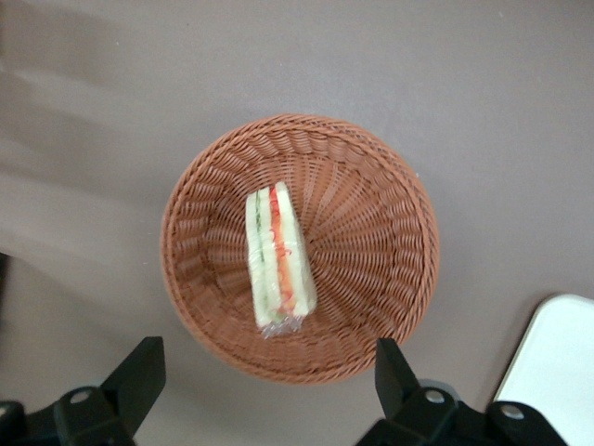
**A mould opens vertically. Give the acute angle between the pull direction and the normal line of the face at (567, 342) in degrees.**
2 degrees

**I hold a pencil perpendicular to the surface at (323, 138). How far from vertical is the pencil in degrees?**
65 degrees

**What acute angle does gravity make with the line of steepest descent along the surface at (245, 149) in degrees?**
30 degrees

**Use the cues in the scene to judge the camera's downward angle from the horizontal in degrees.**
79 degrees

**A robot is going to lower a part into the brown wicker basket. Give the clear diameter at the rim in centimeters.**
27 cm

